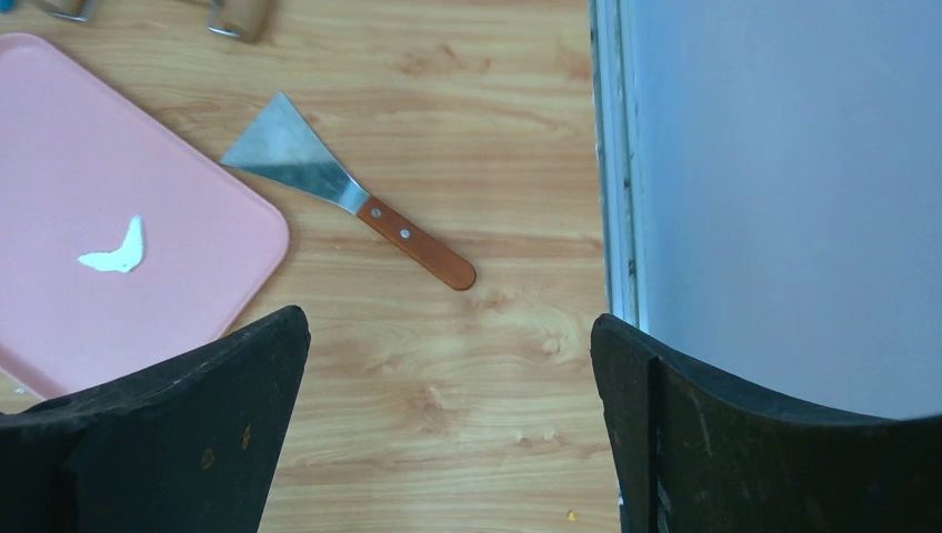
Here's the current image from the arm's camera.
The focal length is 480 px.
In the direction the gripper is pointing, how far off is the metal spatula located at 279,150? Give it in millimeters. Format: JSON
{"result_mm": 261}
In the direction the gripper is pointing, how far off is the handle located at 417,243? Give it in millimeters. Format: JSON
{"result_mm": 190}
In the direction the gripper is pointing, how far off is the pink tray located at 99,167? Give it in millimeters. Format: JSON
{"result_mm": 235}
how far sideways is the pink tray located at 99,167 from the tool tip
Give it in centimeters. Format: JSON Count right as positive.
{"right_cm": -30.5}
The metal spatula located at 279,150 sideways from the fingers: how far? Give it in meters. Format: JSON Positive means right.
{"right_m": -0.159}
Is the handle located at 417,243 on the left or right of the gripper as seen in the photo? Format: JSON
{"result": "left"}
